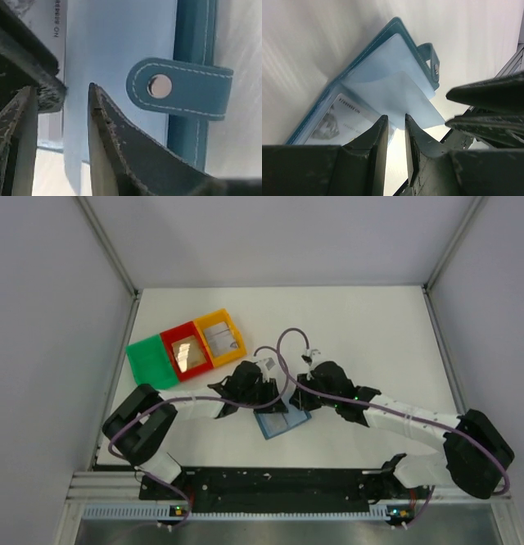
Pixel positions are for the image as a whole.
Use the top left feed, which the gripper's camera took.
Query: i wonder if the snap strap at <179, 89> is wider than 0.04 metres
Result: no
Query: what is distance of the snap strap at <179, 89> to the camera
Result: 17.4 centimetres
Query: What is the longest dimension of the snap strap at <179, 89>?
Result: 4.4 centimetres
